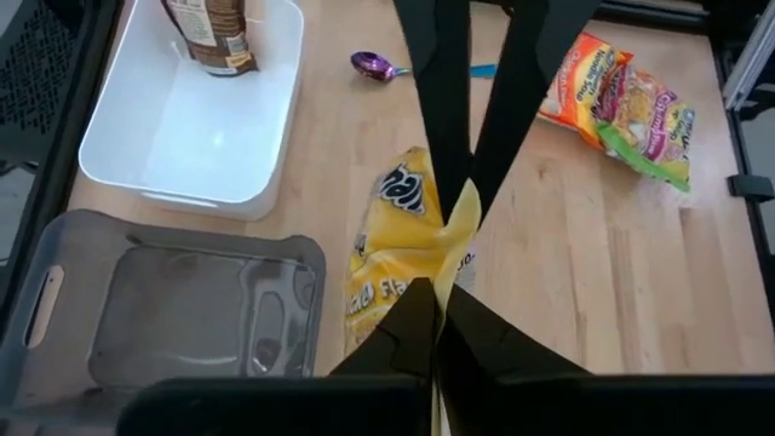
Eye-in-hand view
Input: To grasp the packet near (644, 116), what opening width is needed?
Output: Roughly 0.102 m
